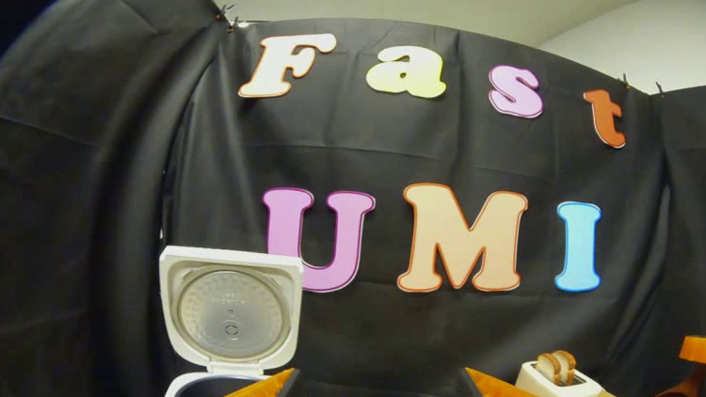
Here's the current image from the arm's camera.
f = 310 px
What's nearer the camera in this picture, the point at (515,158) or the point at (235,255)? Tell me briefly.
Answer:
Pretty sure it's the point at (235,255).
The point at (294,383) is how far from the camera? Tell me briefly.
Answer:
The depth is 12.2 cm.
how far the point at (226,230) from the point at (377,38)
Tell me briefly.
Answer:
It's about 80.6 cm.
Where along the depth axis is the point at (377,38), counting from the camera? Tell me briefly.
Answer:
That's 84.3 cm.
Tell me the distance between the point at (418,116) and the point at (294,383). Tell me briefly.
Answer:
My estimate is 75.3 cm.
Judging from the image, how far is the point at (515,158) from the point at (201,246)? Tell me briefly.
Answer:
That's roughly 88.3 cm.
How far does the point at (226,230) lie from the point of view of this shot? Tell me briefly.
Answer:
Its depth is about 79.0 cm.
